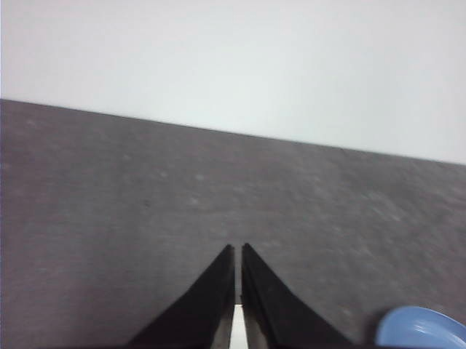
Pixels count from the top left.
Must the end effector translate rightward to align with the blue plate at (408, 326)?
Yes
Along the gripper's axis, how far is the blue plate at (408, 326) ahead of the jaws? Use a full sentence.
The along-axis distance from the fingertips to the blue plate at (408, 326) works out to 0.248 m.
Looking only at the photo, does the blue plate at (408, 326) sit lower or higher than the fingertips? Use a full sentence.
In the photo, the blue plate at (408, 326) appears lower than the fingertips.
